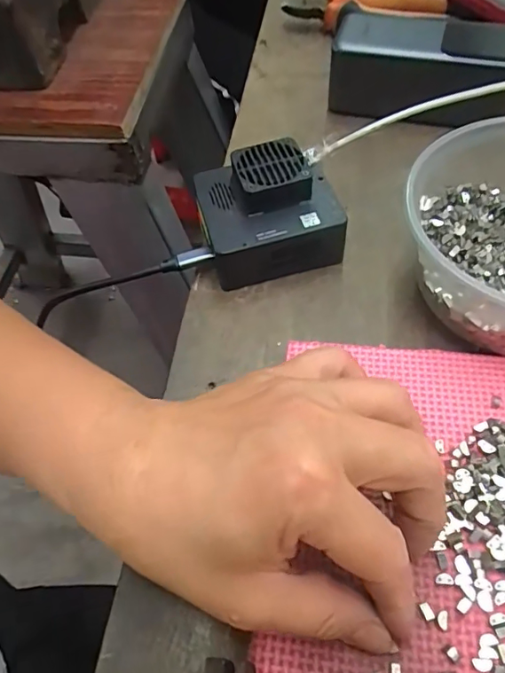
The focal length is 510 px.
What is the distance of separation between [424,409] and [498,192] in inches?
5.75

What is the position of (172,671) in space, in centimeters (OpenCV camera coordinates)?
(-3.1, 13.2, 19.9)

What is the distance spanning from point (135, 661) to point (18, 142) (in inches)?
18.90

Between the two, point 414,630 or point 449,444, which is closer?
point 414,630

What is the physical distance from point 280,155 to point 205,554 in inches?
8.96

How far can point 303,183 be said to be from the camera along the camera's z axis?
290mm

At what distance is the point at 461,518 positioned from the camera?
205 mm

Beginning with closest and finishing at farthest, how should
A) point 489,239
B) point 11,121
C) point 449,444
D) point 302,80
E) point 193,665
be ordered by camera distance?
point 193,665 < point 449,444 < point 489,239 < point 302,80 < point 11,121

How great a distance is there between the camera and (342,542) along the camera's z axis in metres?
0.15

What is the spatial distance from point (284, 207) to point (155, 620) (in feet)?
0.71

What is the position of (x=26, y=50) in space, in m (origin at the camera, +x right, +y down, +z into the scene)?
(-0.212, -0.268, 0.484)

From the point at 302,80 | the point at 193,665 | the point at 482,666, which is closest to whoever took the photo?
the point at 482,666

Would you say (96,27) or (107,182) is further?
(96,27)

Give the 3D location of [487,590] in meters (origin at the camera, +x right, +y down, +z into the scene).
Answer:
(0.089, 0.096, 0.190)

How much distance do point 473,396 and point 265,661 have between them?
5.71 inches

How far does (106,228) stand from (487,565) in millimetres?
545

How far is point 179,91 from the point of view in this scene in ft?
2.28

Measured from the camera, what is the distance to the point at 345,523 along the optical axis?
6.00 inches

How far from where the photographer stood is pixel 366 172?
0.36 meters

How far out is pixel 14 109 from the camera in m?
0.49

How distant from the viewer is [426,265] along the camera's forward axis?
264 mm

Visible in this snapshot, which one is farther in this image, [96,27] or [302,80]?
[96,27]

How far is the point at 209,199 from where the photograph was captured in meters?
0.31
